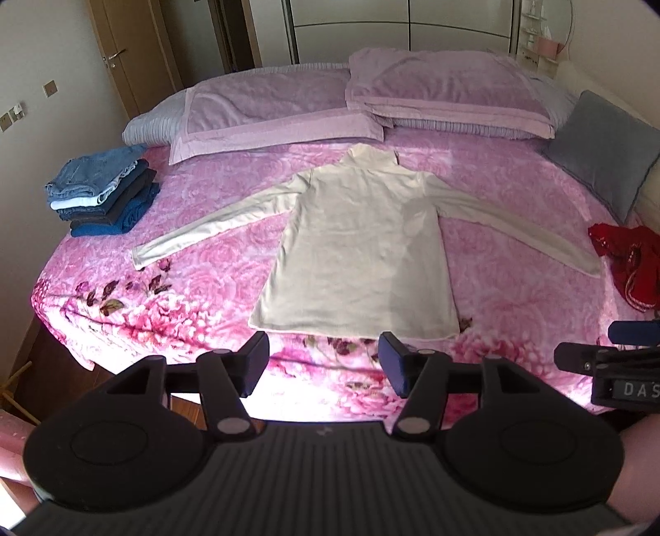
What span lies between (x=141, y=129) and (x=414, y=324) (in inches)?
50.27

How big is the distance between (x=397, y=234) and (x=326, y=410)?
399mm

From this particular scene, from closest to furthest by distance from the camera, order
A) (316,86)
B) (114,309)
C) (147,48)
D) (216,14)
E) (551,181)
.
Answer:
(114,309) < (551,181) < (316,86) < (147,48) < (216,14)

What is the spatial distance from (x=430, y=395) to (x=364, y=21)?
101.38 inches

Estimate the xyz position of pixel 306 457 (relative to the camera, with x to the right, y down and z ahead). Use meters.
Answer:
(-0.003, 0.037, 0.051)

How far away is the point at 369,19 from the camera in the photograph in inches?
68.75

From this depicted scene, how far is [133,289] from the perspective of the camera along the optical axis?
0.631 metres

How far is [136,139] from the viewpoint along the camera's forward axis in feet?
3.473

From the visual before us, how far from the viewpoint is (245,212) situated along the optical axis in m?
0.764

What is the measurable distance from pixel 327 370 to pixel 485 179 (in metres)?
0.707

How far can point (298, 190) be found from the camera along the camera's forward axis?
0.797 meters

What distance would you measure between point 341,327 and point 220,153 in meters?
0.818

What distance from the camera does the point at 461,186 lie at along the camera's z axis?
0.780 m

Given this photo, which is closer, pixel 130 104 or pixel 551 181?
pixel 551 181

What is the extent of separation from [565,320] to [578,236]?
1.012 feet

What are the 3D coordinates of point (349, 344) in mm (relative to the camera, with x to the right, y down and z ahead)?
(44, 133, 511)

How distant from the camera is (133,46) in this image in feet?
5.008

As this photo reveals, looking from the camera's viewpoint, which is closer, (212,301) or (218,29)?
(212,301)

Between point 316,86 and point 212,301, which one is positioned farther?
point 316,86

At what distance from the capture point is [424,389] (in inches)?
3.00

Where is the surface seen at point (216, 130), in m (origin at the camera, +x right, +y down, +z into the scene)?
(-0.370, -0.472, 0.936)

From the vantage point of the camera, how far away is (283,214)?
749 millimetres

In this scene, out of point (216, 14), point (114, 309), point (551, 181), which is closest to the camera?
point (114, 309)
